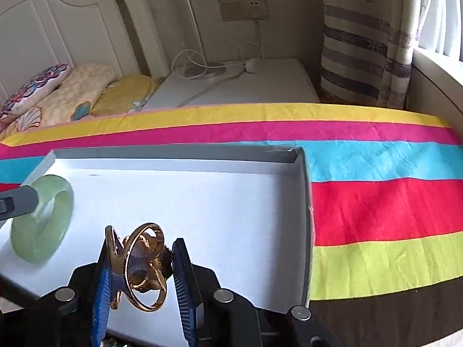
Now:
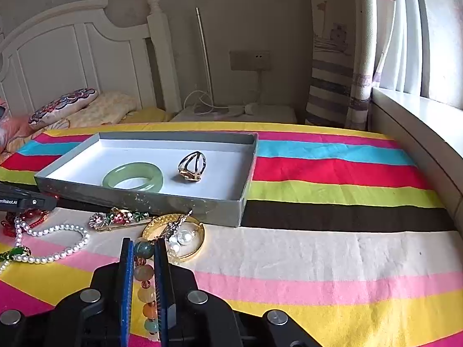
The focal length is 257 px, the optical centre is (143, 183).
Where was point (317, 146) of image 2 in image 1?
[377, 151]
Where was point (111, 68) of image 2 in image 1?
[81, 38]
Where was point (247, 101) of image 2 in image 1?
[245, 56]
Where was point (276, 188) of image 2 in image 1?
[340, 263]
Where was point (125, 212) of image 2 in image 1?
hidden
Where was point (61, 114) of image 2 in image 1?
[31, 102]
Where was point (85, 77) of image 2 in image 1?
[54, 52]
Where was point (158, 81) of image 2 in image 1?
[138, 44]
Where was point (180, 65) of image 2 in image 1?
[160, 22]
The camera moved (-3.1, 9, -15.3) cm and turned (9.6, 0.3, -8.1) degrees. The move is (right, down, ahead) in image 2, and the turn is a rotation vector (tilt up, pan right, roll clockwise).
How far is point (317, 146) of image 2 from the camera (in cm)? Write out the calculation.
In image 1: (377, 151)
Lens distortion: too large to triangulate
Estimated depth ≈ 33.9 cm
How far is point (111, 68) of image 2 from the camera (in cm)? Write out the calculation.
In image 1: (81, 38)
Lens distortion: too large to triangulate
Estimated depth ≈ 123.1 cm
